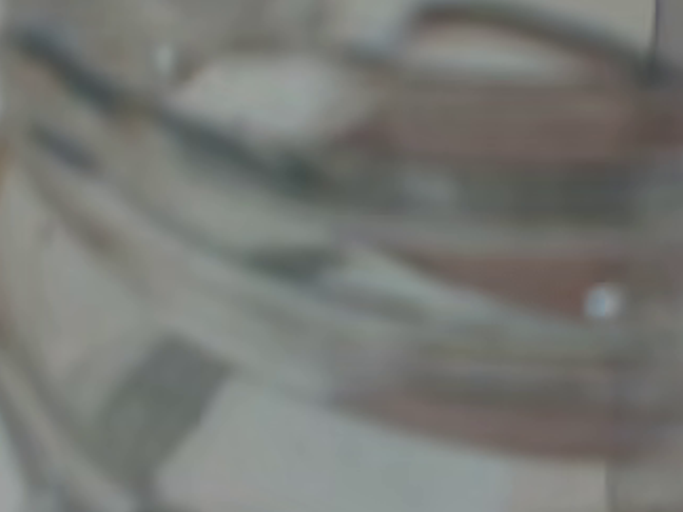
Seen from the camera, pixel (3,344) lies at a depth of 235 mm.
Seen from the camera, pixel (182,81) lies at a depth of 267 mm.
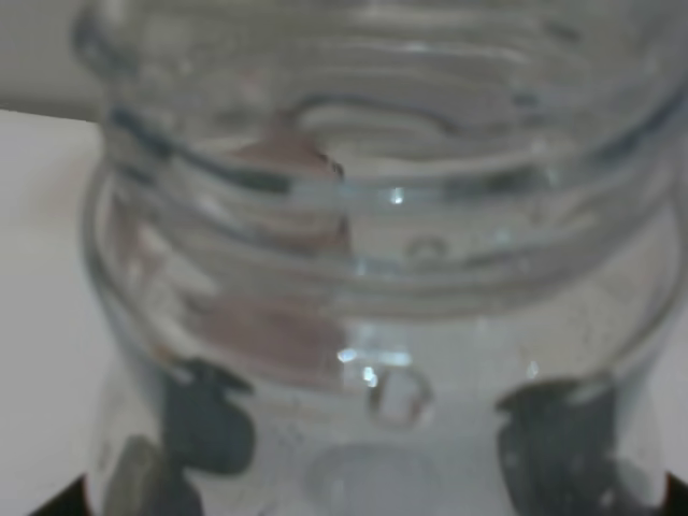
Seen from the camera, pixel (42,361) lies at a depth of 308 mm.
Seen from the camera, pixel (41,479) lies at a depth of 266 mm.
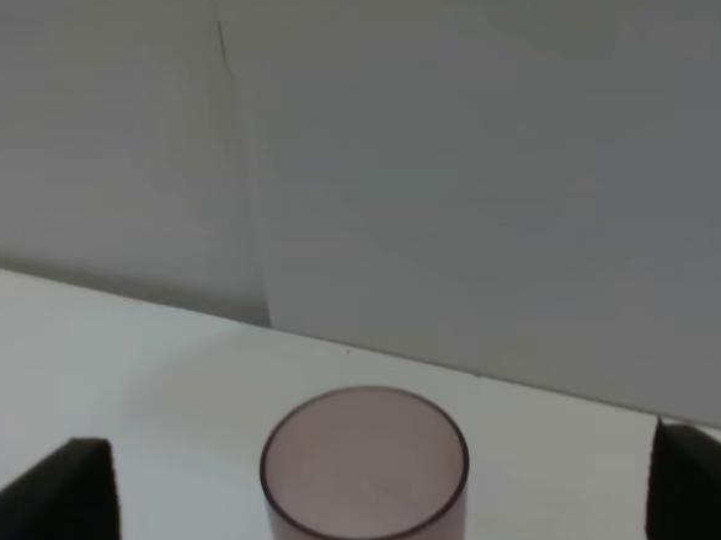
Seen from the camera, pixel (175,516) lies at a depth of 355 mm.
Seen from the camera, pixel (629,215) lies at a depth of 348 mm.
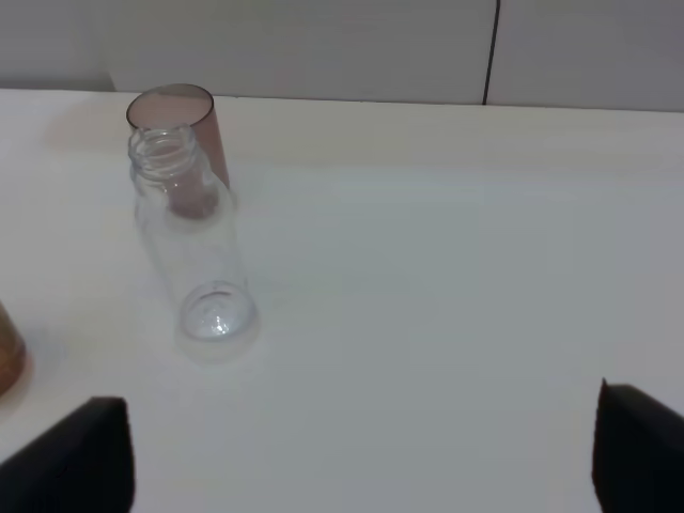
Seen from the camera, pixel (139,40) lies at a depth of 659 mm.
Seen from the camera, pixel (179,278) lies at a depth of 422 mm.
